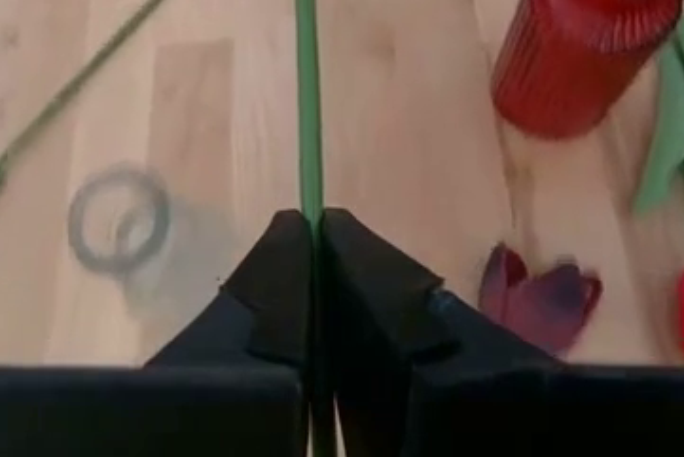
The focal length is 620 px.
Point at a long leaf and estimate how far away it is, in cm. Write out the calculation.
Location: (677, 95)
Endpoints: (658, 203), (682, 65)
Apparent size = sqrt((682 - 658)^2 + (203 - 65)^2) = 140 px
True size: about 7.0 cm
Depth = focal length * true size / apparent size = 620 * 7.0 / 140 = 31.0 cm
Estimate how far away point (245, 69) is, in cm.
35.6
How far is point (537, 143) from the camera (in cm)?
30.9
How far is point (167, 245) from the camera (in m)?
0.323
